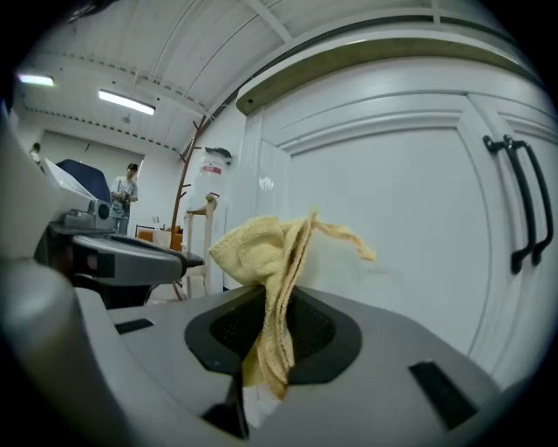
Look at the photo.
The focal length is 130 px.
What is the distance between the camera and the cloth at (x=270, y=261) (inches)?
About 3.8 inches

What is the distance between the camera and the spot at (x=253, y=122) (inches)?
About 8.2 inches

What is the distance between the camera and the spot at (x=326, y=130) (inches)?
About 5.0 inches

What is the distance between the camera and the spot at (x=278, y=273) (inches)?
About 3.6 inches

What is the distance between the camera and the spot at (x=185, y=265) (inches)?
About 4.2 inches

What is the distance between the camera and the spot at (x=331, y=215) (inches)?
About 4.7 inches

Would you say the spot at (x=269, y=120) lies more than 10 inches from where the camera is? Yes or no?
No

